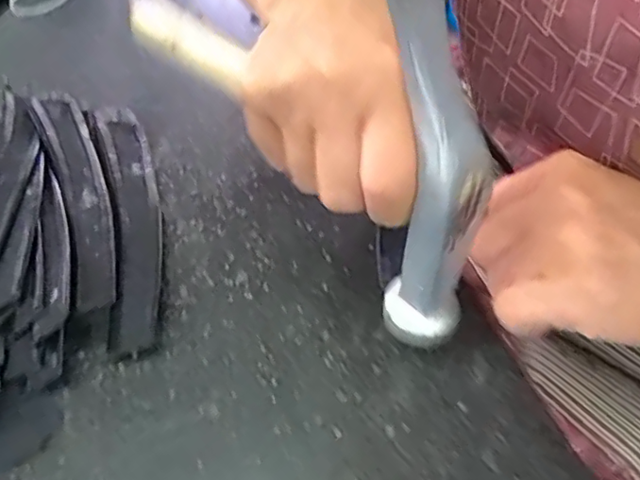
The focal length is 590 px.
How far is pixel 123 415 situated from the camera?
0.233 meters

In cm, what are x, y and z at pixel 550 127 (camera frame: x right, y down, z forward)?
(10.8, -5.3, 27.5)

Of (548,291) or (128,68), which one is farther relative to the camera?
(128,68)

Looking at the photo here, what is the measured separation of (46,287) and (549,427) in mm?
215

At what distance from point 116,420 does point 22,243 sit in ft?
0.325

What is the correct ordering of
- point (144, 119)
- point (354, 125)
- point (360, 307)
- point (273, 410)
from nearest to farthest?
point (354, 125) → point (273, 410) → point (360, 307) → point (144, 119)

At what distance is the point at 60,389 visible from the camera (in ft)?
0.787

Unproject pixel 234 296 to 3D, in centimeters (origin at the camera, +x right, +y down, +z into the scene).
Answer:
(-3.9, 2.6, 26.9)

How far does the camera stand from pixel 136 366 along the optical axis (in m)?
0.248

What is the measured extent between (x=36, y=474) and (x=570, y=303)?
0.203 meters

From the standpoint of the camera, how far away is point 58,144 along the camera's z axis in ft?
1.075

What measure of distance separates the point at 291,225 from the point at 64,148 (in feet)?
0.449

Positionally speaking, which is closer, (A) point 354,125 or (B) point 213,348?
(A) point 354,125

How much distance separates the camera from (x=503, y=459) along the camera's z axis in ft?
0.701

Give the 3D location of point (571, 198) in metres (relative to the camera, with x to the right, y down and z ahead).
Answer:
(0.090, -0.015, 0.211)

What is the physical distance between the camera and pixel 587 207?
0.206 metres

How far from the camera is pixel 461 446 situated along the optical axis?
0.218 m

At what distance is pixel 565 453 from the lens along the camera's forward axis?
0.216 meters

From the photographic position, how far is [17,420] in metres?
0.230

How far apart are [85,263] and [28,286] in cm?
2.6

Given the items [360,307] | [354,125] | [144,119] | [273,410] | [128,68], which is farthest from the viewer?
[128,68]

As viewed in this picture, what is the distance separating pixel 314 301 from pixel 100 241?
10.9 cm

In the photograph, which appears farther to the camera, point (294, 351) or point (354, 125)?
point (294, 351)
